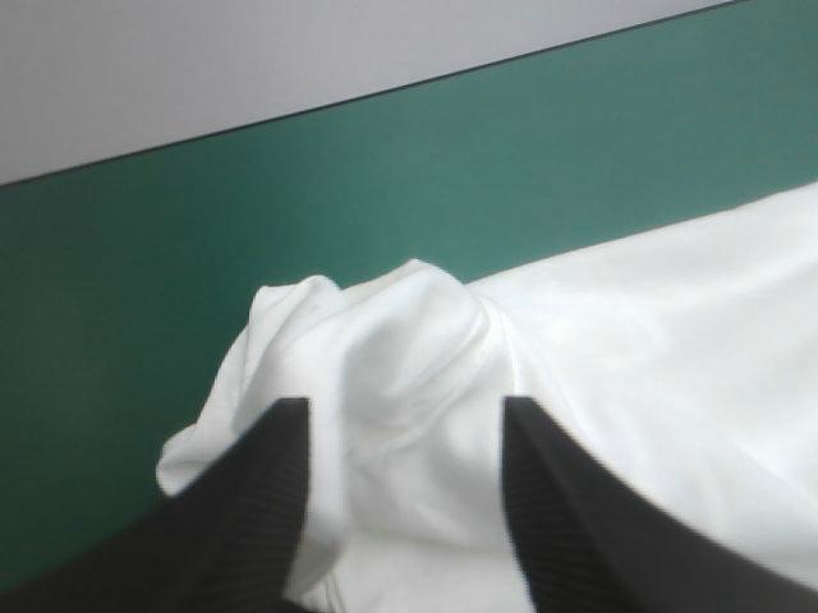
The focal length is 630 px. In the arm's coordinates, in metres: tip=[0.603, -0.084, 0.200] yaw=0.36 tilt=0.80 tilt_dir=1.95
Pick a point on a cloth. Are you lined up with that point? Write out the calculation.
Cloth: pixel (666, 341)
Going straight down, the gripper lands at: (420, 499)
Gap right in the picture ≈ 0.099 m
Gap up in the picture ≈ 0.057 m
Picture right, in the arm's axes = (cos(yaw), sin(yaw)) = (cos(0.36), sin(0.36)) = (0.936, 0.352)
Picture up, in the arm's axes = (-sin(yaw), cos(yaw)) = (-0.352, 0.936)
Move = gap right × picture right + gap up × picture up = 0.099 × (0.936, 0.352) + 0.057 × (-0.352, 0.936) = (0.073, 0.088) m
New position = tip + move = (0.603, -0.084) + (0.073, 0.088) = (0.676, 0.004) m
Distance to move = √(0.073² + 0.088²) = 0.114 m
Lined up (within 0.02 m)? 0.114 ≥ 0.02, so no
